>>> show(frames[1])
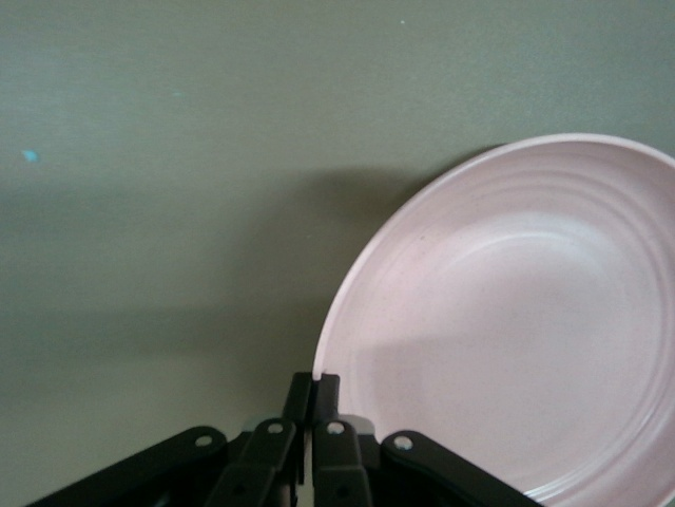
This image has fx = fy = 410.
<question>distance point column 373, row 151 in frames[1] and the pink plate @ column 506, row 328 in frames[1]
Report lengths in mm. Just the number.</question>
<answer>137</answer>
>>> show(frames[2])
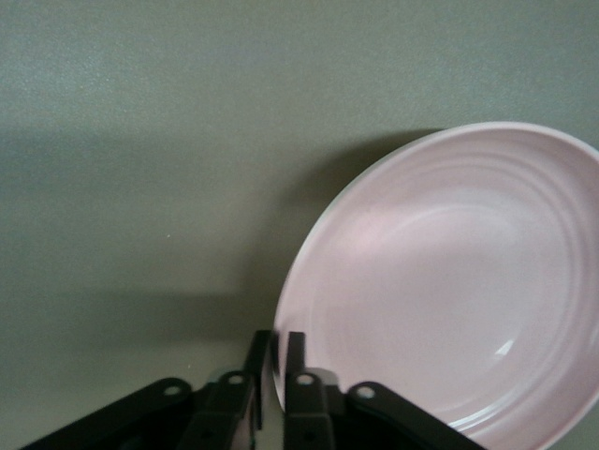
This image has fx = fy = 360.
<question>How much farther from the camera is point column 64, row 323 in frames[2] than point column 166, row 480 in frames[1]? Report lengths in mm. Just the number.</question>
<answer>94</answer>
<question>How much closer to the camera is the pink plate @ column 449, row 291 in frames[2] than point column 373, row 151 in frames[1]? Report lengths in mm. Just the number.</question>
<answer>75</answer>
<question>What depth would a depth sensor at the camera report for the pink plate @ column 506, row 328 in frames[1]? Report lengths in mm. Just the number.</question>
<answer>195</answer>
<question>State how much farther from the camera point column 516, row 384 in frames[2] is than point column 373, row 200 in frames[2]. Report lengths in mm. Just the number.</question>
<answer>38</answer>
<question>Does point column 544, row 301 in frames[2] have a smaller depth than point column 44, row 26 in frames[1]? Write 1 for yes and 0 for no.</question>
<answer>1</answer>
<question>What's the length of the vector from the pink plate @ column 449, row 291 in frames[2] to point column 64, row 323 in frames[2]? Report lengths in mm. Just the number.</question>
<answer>204</answer>
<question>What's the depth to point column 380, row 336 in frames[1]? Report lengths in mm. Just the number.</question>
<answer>185</answer>
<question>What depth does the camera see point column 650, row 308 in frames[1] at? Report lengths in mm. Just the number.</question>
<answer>194</answer>
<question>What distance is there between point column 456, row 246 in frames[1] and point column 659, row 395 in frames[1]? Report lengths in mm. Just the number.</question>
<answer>128</answer>
